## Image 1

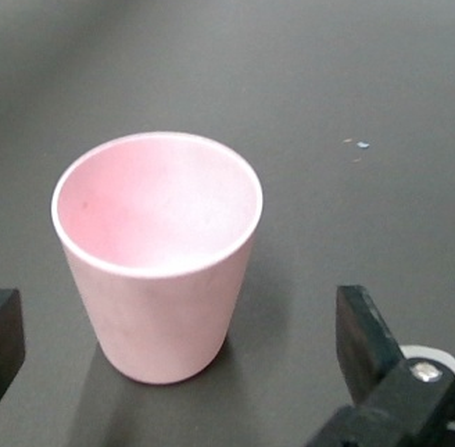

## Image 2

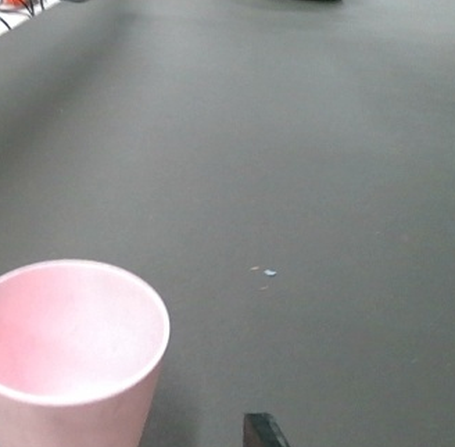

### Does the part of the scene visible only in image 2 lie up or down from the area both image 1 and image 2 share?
up

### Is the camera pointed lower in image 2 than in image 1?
no

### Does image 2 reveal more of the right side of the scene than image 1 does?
yes

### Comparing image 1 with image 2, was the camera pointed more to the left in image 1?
yes

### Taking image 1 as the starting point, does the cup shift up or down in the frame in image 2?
down

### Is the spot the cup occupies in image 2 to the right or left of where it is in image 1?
left

